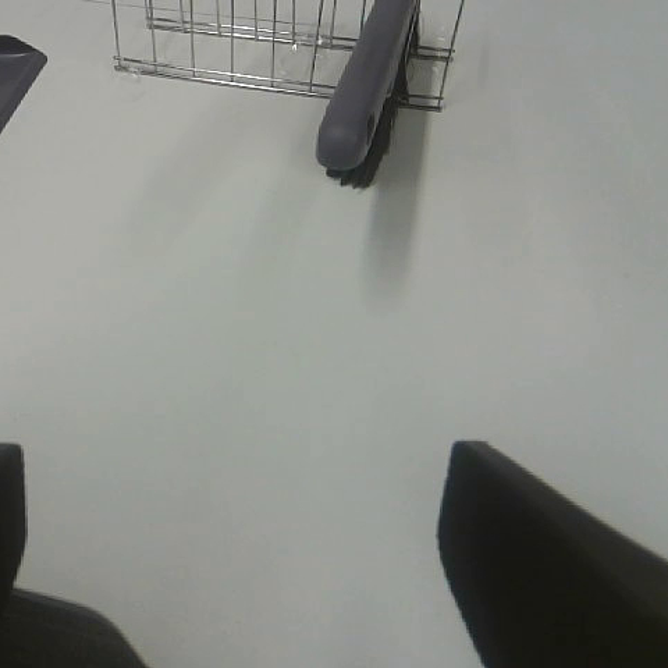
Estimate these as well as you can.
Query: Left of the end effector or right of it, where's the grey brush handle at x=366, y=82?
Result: Right.
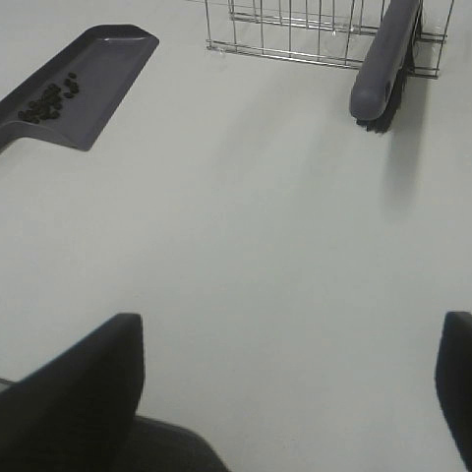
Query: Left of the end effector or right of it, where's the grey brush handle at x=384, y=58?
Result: Right.
